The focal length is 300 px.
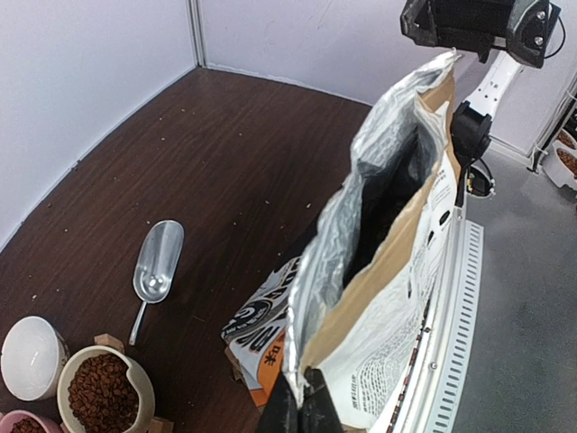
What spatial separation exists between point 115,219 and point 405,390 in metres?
0.53

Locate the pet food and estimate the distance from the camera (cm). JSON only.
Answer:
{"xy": [100, 395], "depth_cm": 26.8}

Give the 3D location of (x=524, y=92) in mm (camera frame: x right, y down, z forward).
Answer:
(532, -311, 525)

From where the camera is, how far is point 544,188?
563 mm

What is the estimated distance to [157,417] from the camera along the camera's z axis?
0.973 feet

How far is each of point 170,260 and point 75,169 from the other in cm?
40.1

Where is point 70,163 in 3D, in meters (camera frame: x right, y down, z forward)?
(-0.521, -0.143, 0.558)

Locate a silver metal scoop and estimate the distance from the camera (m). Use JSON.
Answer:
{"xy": [158, 263], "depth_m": 0.389}

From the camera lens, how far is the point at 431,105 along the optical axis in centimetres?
16.3

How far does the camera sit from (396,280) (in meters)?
0.12

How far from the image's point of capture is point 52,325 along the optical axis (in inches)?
13.81

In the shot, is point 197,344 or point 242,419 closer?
point 242,419

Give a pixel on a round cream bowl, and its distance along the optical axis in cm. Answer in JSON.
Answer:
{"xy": [140, 380], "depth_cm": 28.5}

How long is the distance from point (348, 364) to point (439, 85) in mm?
169

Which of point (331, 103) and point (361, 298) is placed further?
point (331, 103)

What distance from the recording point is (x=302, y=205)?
503mm

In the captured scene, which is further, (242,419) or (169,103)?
(169,103)

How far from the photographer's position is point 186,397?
1.051 ft

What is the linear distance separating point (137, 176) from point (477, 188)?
68.0cm

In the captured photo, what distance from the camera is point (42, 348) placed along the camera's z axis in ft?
0.98
